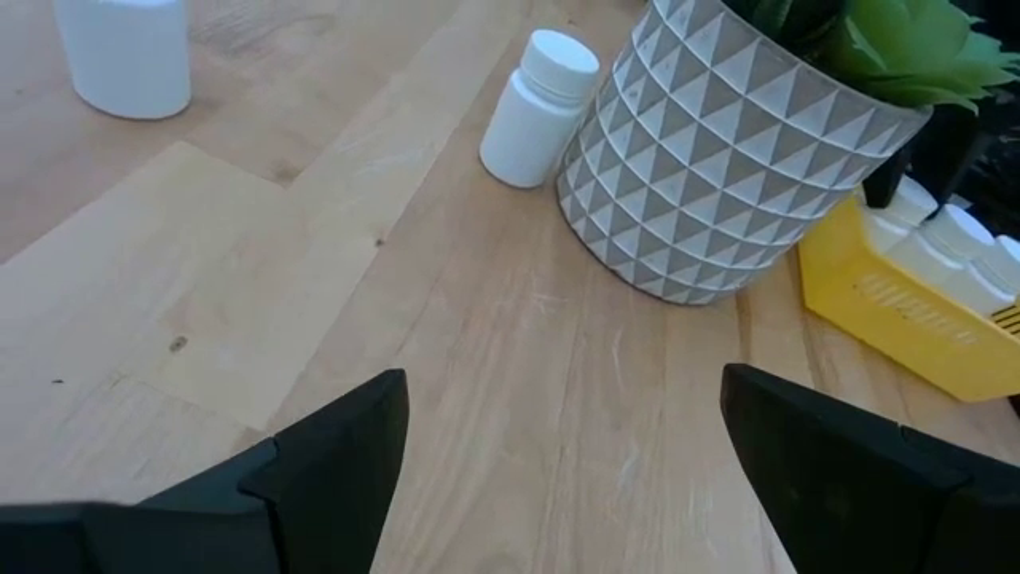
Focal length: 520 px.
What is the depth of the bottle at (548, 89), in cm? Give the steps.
True span ≈ 7.7 cm
Edge pixels: (505, 183), (572, 38)
Span in the image = √((572 - 505)² + (183 - 38)²) = 160 px
Distance = focal length · true span / span in the image = 520 · 7.7 / 160 = 25.0 cm
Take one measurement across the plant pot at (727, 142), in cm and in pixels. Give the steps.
True span ≈ 12.3 cm
Edge pixels: (656, 295), (790, 55)
Span in the image = √((790 - 656)² + (295 - 55)²) = 275 px
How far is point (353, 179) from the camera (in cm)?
23.7
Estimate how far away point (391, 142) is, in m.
0.26
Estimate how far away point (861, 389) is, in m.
0.29
